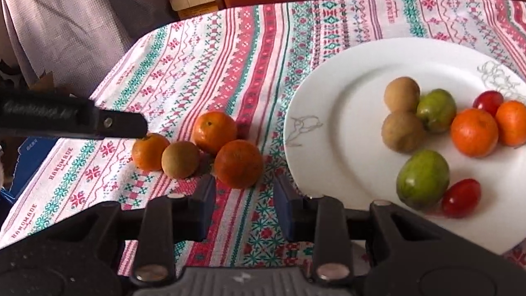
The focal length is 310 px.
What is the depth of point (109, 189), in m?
0.225
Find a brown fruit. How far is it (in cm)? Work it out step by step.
Position in the image: (180, 161)
Edge pixels: (161, 160), (199, 160)
Span in pixels = 199 - 161 = 38 px
True span ~ 2.7 cm
Depth = focal length * true span / span in pixels = 310 * 2.7 / 38 = 22.0 cm
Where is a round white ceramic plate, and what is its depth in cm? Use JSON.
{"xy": [336, 153], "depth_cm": 19.0}
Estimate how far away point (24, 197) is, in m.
0.239
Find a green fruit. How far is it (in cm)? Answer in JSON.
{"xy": [423, 178], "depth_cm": 13.4}
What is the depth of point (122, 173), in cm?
23.5
